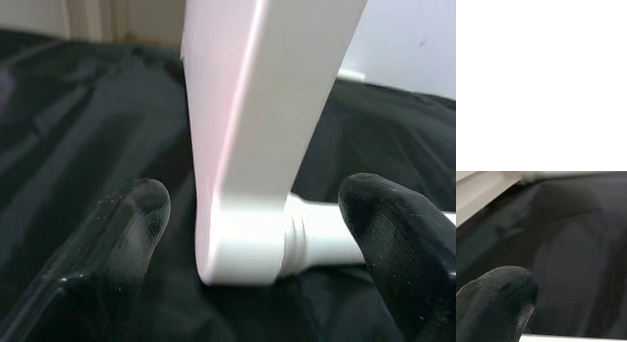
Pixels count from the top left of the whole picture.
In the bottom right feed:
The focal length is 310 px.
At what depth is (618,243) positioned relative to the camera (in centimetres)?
28.5

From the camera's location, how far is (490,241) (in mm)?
339

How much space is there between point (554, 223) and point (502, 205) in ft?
0.413

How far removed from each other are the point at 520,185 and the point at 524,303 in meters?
0.525

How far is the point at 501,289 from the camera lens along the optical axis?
82 mm

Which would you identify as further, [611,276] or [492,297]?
[611,276]

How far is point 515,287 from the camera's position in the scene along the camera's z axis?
89 mm

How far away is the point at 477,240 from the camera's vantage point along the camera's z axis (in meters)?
0.349

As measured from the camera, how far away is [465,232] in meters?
0.376

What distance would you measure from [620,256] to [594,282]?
45mm

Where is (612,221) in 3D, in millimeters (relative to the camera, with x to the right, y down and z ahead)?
(82, -40, 344)

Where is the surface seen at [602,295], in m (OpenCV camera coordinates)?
(0.043, 0.028, 0.215)

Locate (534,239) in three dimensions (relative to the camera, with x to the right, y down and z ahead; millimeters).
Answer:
(-7, -19, 330)

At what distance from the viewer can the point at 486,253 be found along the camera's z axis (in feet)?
1.026

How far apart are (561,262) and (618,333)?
105 millimetres

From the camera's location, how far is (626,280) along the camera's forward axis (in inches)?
8.89

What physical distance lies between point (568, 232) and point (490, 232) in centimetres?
9.3

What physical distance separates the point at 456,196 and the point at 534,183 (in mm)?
233

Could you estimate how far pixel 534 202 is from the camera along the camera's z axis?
45.1cm
